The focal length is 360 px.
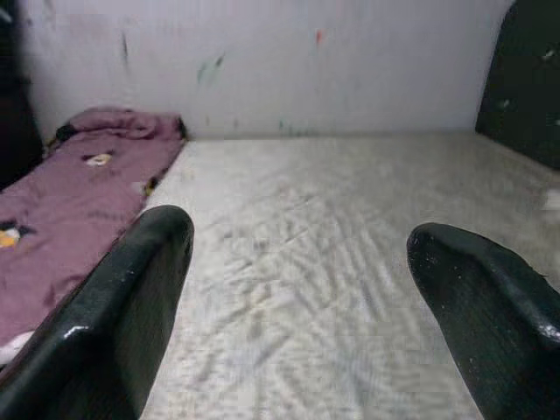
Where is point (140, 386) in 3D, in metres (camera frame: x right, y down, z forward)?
(-0.029, 0.035, 0.072)

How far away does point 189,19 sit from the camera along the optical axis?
4.122 ft

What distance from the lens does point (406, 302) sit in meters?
0.638

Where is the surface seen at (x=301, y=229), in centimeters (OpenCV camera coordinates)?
(4.9, 4.2, 84.8)

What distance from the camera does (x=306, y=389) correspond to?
0.493m

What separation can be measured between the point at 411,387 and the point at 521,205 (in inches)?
27.85

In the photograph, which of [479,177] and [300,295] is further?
[479,177]

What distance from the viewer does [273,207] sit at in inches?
37.12

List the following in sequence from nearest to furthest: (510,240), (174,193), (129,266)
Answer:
(129,266) < (510,240) < (174,193)

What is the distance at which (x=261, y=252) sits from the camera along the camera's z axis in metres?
0.774

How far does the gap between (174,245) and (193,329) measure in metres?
0.547

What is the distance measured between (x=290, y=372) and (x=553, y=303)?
0.508 metres

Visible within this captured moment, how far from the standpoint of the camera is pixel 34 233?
80.9cm

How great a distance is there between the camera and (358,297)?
650mm

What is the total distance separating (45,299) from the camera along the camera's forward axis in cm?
61.2

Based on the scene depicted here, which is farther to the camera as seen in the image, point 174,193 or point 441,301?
point 174,193

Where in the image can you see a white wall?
(280, 61)

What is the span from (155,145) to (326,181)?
638 mm
